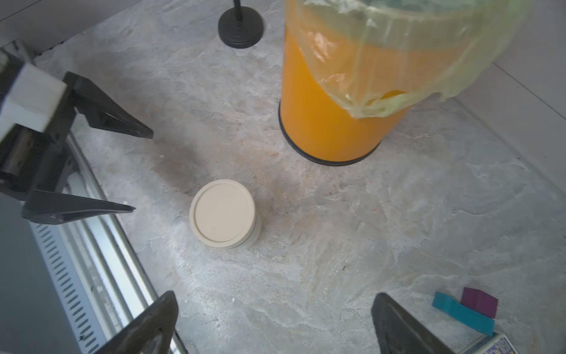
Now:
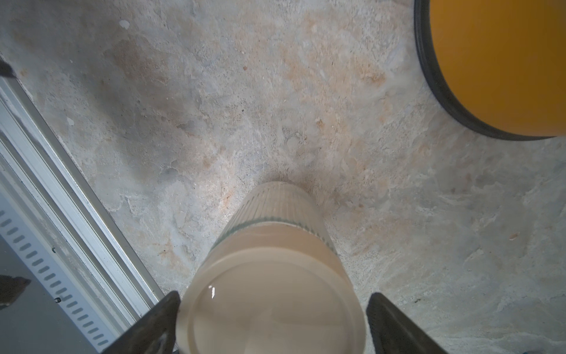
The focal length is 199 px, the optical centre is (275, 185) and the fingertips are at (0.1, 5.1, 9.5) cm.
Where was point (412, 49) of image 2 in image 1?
[286, 142]
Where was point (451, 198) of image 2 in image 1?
[331, 197]
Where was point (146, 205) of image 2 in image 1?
[161, 242]
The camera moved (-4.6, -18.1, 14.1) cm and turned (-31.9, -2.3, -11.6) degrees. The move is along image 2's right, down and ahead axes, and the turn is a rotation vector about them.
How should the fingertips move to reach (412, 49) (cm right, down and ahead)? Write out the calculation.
Match in image 1: (286, 142)
Lens distortion: small
With the camera's turn undone = (286, 142) rotated by (31.9, 2.3, 11.6) degrees = (325, -1)
Shift in x = 325 - 412 = -87 px
Pixels from centre = 325 - 275 = 50 px
Depth = (focal length * move right - pixels from centre * move ahead) / shift = (199 * (-4.6) - 50 * 14.1) / (-87) = (-915.4 - 705) / (-87) = -1620.4 / (-87) = 18.6 cm
Right of the camera ≈ 12.9 cm
Down from the camera ≈ -11.9 cm
Offset = (right, down, depth) - fingertips = (12.9, -11.9, 18.6) - (0.1, 5.1, 9.5) = (12.8, -17.0, 9.1) cm
Is that point where the fingertips would close? no
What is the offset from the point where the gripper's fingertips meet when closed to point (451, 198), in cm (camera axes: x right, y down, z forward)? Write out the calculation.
Match in image 1: (331, 197)
Lens distortion: small
With the camera's turn undone = (331, 197) rotated by (31.9, 2.3, 11.6) degrees = (355, 92)
Shift in y = 92 - 198 = -106 px
Pixels from centre = 92 - 185 = -93 px
Depth = (focal length * move down - pixels from centre * move ahead) / shift = (199 * (-18.1) - (-93) * 14.1) / (-106) = (-3601.9 - (-1311.3)) / (-106) = -2290.6 / (-106) = 21.6 cm
Right of the camera = (x - centre x) * depth / focal length = (451 - 275) * 21.6 / 199 = 19.1 cm
Down from the camera = (y - centre y) * depth / focal length = (198 - 185) * 21.6 / 199 = 1.4 cm
Offset = (right, down, depth) - fingertips = (19.1, 1.4, 21.6) - (0.1, 5.1, 9.5) = (19.0, -3.7, 12.1) cm
Is that point where the fingertips would close? no
